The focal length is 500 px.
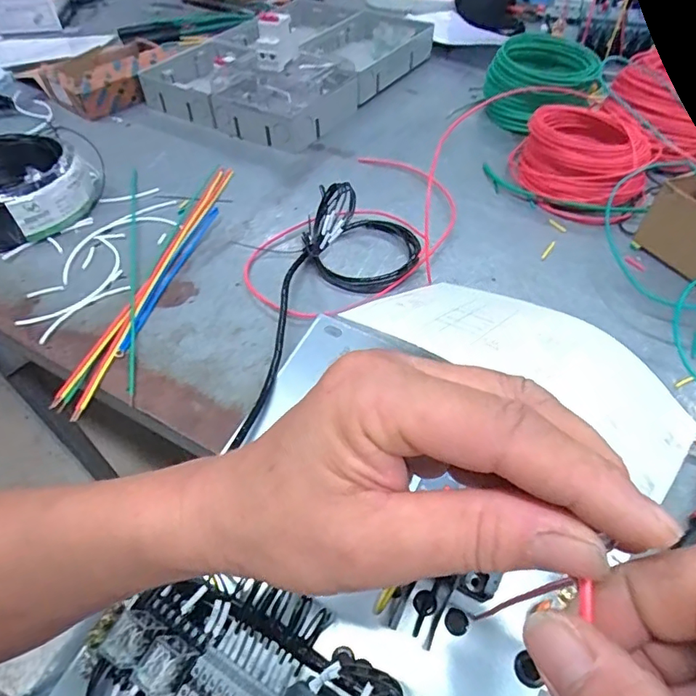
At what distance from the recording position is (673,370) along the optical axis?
1.751 feet

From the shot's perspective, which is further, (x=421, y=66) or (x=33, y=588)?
(x=421, y=66)

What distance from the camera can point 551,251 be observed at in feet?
2.153

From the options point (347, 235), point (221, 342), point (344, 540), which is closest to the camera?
point (344, 540)

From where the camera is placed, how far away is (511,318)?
467mm

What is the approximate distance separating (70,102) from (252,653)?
0.925 metres

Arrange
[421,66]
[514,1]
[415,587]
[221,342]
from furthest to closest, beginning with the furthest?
[514,1]
[421,66]
[221,342]
[415,587]

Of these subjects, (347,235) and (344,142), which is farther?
(344,142)

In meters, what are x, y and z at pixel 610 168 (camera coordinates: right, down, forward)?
(0.359, -0.246, 0.686)

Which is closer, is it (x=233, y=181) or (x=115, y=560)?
(x=115, y=560)

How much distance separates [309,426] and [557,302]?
51.2 cm

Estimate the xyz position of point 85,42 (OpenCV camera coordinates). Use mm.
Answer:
(-578, -672, 1105)

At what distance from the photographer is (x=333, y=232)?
0.563 meters

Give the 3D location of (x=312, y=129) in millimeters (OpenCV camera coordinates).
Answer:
(-59, -361, 830)

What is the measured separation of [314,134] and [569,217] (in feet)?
1.397

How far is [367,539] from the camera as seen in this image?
0.483 feet

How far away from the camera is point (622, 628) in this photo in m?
0.138

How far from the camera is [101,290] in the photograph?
596 mm

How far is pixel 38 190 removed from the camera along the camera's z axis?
2.055 ft

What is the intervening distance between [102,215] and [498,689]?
70.5cm

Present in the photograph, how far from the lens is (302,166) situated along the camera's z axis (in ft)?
2.625

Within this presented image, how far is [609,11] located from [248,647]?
1297 millimetres

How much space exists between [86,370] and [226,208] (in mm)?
306
